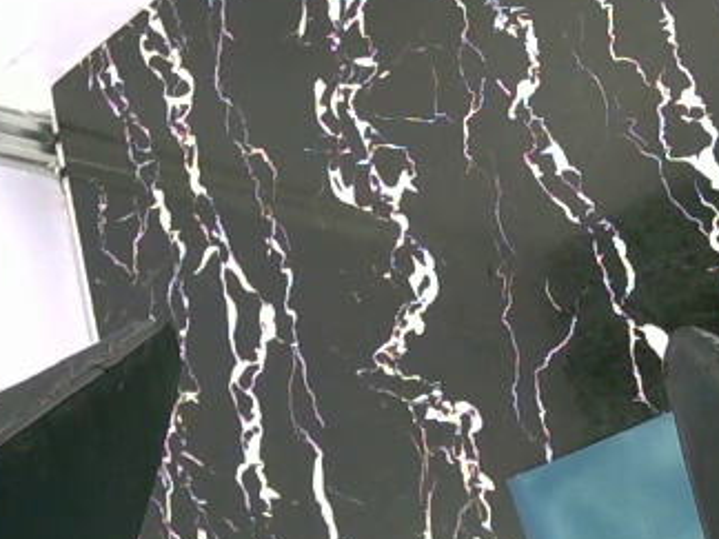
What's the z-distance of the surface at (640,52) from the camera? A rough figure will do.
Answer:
Around 381 millimeters.
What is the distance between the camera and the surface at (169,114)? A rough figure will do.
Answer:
It's roughly 566 millimeters from the lens.
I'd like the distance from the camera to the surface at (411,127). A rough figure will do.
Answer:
It's roughly 453 millimeters from the lens.
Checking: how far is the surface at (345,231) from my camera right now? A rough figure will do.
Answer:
Looks like 473 millimeters.
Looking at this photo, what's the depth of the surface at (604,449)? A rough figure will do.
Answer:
It's roughly 373 millimeters from the lens.
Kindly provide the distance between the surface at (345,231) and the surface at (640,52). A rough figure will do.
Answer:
Roughly 181 millimeters in a straight line.
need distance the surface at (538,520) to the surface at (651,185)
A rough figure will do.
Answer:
Around 159 millimeters.
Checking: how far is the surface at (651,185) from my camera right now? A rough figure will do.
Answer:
It's 373 millimeters away.
